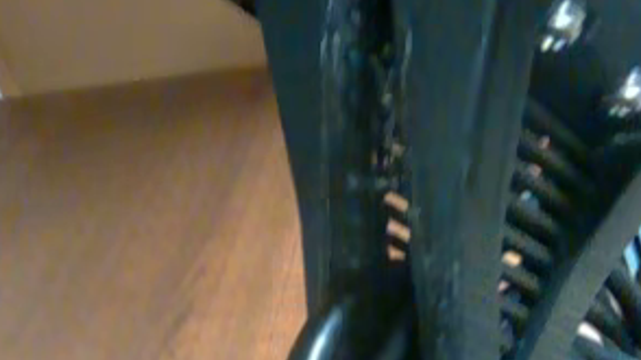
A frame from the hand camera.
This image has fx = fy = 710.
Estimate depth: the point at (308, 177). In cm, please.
about 10.8 centimeters

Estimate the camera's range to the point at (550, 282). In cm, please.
about 10.6 centimeters

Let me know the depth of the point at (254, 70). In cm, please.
about 90.5 centimeters

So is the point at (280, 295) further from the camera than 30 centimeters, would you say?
yep

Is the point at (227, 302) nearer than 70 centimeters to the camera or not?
yep

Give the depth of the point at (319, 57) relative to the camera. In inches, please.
about 4.2 inches

